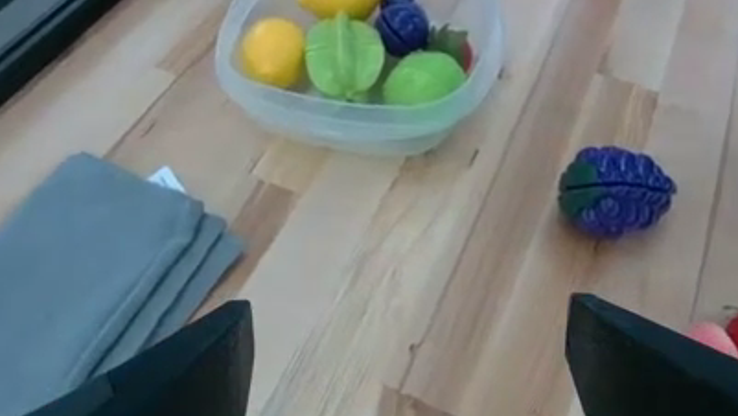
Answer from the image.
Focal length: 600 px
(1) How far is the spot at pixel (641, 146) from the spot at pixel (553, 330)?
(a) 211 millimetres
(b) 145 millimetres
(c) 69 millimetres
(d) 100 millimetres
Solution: b
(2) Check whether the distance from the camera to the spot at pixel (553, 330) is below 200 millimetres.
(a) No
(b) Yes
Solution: a
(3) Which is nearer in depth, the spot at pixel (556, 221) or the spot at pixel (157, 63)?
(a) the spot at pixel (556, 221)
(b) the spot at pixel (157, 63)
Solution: a
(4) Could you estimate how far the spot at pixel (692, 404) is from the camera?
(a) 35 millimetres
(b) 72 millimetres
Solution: b
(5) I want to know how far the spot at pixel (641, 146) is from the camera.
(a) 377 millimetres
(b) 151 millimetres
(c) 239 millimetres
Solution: a
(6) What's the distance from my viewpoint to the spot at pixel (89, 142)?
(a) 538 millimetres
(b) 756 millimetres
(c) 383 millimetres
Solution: c
